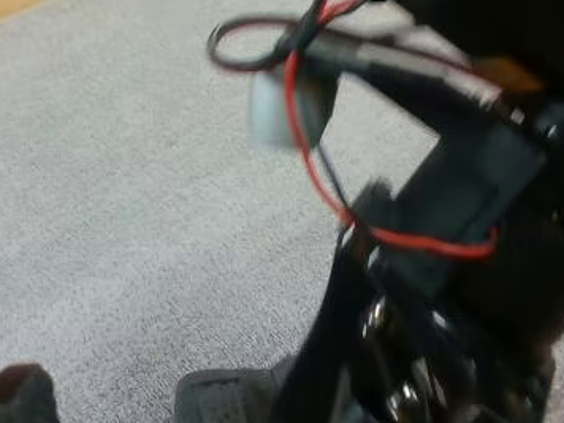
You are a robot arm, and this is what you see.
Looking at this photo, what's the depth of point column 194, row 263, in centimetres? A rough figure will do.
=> ~55 centimetres
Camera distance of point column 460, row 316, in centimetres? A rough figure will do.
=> ~27 centimetres
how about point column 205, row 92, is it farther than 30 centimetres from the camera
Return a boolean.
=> True
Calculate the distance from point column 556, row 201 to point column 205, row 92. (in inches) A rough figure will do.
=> ~17 inches
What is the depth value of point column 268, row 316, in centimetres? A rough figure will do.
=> ~53 centimetres
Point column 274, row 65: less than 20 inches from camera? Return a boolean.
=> True
